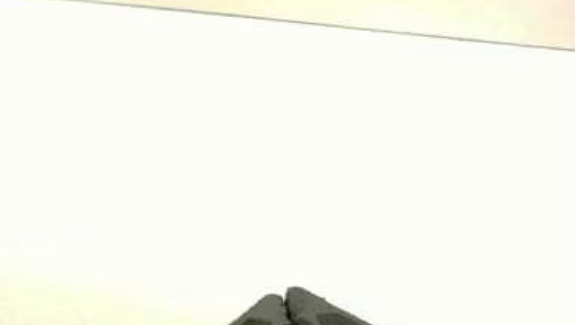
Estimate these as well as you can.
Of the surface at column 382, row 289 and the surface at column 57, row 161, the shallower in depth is the surface at column 382, row 289.
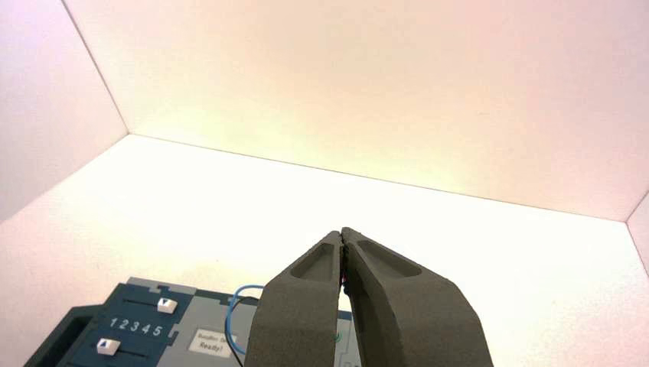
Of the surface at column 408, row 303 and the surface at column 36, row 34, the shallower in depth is the surface at column 408, row 303.
